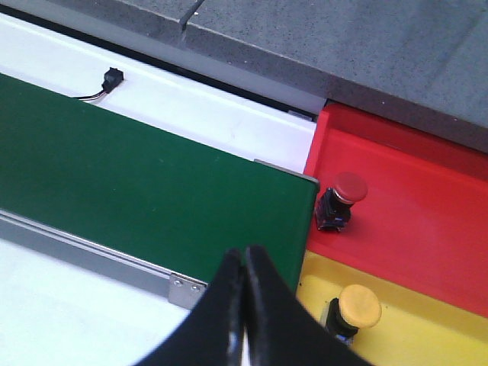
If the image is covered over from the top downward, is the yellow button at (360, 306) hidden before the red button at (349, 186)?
No
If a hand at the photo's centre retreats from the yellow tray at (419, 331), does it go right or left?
Left
